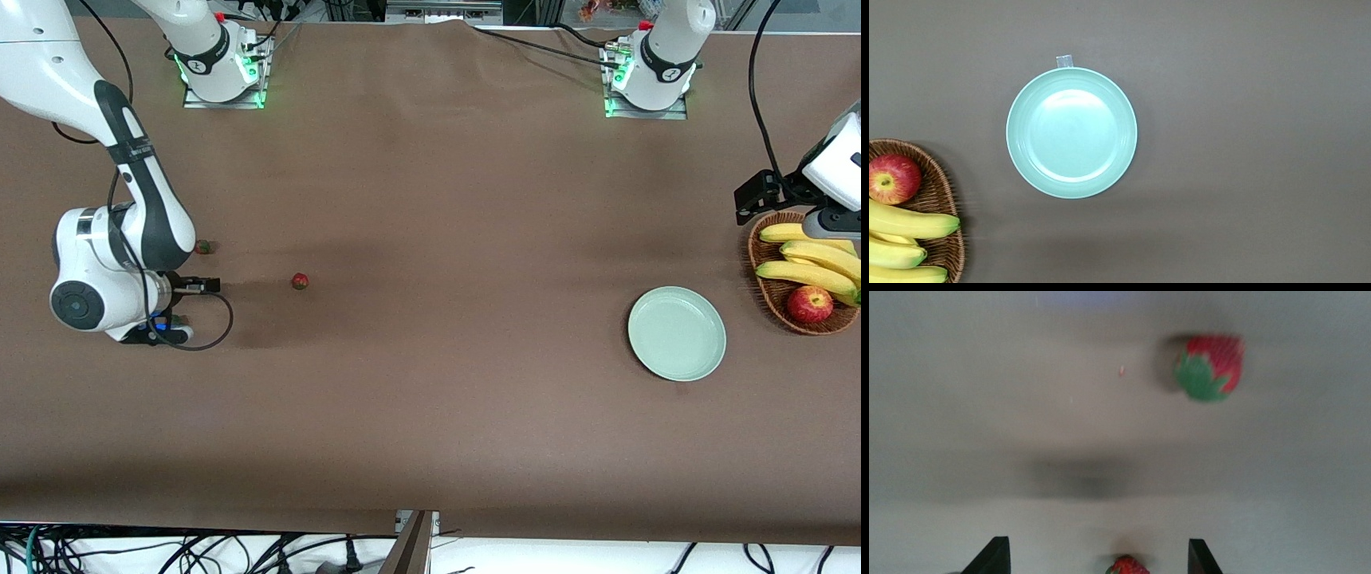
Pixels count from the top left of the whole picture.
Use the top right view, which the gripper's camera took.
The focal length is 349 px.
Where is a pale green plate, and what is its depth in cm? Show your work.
Pixel: (1071, 133)
Edge pixels: (1025, 86), (1118, 180)
Size in pixels = √((1118 − 1025)² + (180 − 86)²) = 132 px
Real size ≈ 19.9 cm
Distance from the camera = focal length × real size ÷ size in pixels = 349 × 19.9 ÷ 132 = 52.6 cm
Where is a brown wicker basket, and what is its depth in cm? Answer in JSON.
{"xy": [941, 203], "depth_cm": 55.0}
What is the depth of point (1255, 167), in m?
0.542
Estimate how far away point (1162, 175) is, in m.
0.549
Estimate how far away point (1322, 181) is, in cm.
54.0
